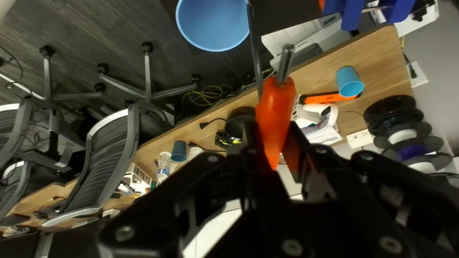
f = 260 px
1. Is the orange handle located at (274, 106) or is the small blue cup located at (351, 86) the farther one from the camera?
The small blue cup.
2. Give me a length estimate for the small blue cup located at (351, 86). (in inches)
About 4.0in.
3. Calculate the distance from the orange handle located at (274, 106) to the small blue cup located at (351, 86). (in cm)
About 81.2cm.
